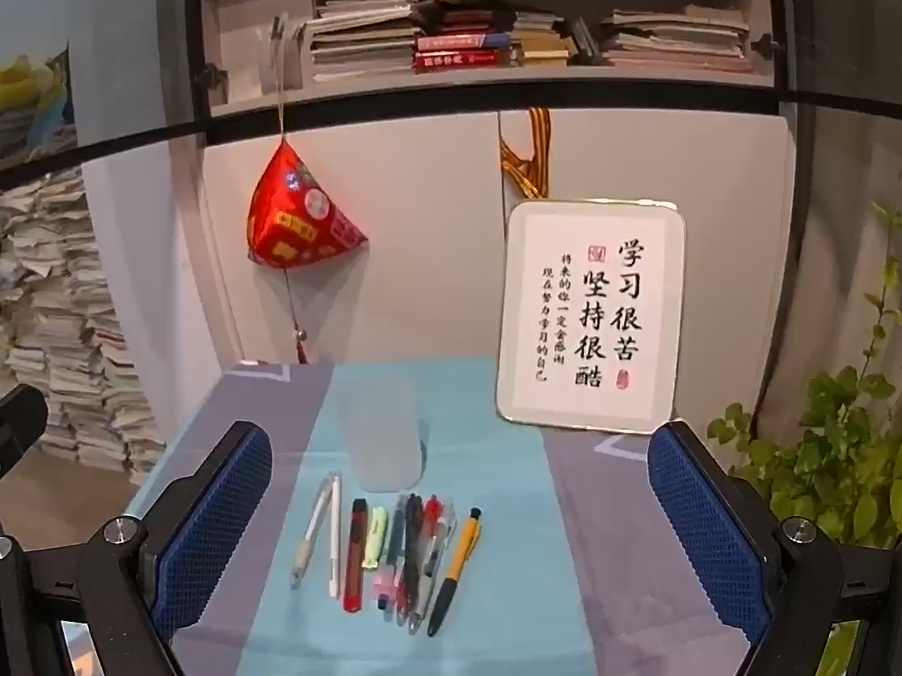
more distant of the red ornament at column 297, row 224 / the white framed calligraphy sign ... red ornament
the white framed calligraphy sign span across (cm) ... 19
